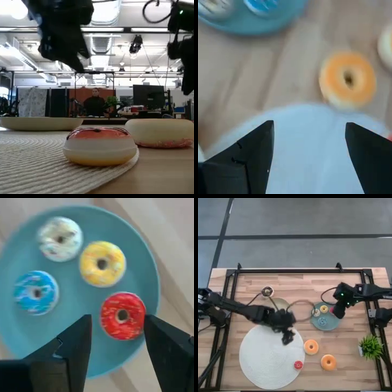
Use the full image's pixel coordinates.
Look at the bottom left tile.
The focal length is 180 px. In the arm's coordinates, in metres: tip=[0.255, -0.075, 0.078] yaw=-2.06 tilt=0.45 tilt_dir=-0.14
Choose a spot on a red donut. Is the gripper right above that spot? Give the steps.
Red donut: pixel (122, 316)
Going straight down, the gripper lands at: (125, 316)
Gap right in the image ≈ -0.003 m
Gap up in the image ≈ -0.001 m
Image right, in the arm's axes = (cos(yaw), sin(yaw)) = (cos(-2.06), sin(-2.06)) = (-0.470, -0.883)
Image up, in the arm's axes = (-sin(yaw), cos(yaw)) = (0.883, -0.470)
Move = gap right * image right + gap up * image up = -0.003 * (-0.470, -0.883) + (-0.001) * (0.883, -0.470) = (0.001, 0.003) m
New position = tip + move = (0.255, -0.075) + (0.001, 0.003) = (0.256, -0.072) m
Distance to move = sqrt(0.001^2 + 0.003^2) = 0.003 m
Lined up (within 0.02 m)? 0.003 < 0.02, so yes
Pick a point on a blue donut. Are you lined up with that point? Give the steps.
Blue donut: pixel (35, 293)
Going straight down, the gripper lands at: (125, 316)
Gap right in the image ≈ -0.097 m
Gap up in the image ≈ 0.023 m
Image right, in the arm's axes = (cos(yaw), sin(yaw)) = (cos(-2.06), sin(-2.06)) = (-0.470, -0.883)
Image up, in the arm's axes = (-sin(yaw), cos(yaw)) = (0.883, -0.470)
Move = gap right * image right + gap up * image up = -0.097 * (-0.470, -0.883) + 0.023 * (0.883, -0.470) = (0.066, 0.075) m
New position = tip + move = (0.255, -0.075) + (0.066, 0.075) = (0.321, 0.000) m
Distance to move = sqrt(0.066^2 + 0.075^2) = 0.100 m
Lined up (within 0.02 m)? 0.100 >= 0.02, so no
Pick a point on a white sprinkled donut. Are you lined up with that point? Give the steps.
White sprinkled donut: pixel (59, 238)
Going straight down, the gripper lands at: (125, 316)
Gap right in the image ≈ -0.071 m
Gap up in the image ≈ 0.081 m
Image right, in the arm's axes = (cos(yaw), sin(yaw)) = (cos(-2.06), sin(-2.06)) = (-0.470, -0.883)
Image up, in the arm's axes = (-sin(yaw), cos(yaw)) = (0.883, -0.470)
Move = gap right * image right + gap up * image up = -0.071 * (-0.470, -0.883) + 0.081 * (0.883, -0.470) = (0.105, 0.025) m
New position = tip + move = (0.255, -0.075) + (0.105, 0.025) = (0.360, -0.050) m
Distance to move = sqrt(0.105^2 + 0.025^2) = 0.108 m
Lined up (within 0.02 m)? 0.108 >= 0.02, so no
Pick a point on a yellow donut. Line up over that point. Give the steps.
Yellow donut: pixel (101, 263)
Going straight down, the gripper lands at: (125, 316)
Gap right in the image ≈ -0.025 m
Gap up in the image ≈ 0.055 m
Image right, in the arm's axes = (cos(yaw), sin(yaw)) = (cos(-2.06), sin(-2.06)) = (-0.470, -0.883)
Image up, in the arm's axes = (-sin(yaw), cos(yaw)) = (0.883, -0.470)
Move = gap right * image right + gap up * image up = -0.025 * (-0.470, -0.883) + 0.055 * (0.883, -0.470) = (0.060, -0.004) m
New position = tip + move = (0.255, -0.075) + (0.060, -0.004) = (0.315, -0.079) m
Distance to move = sqrt(0.060^2 + (-0.004)^2) = 0.060 m
Already lined up (within 0.02 m)? 0.060 >= 0.02, so no
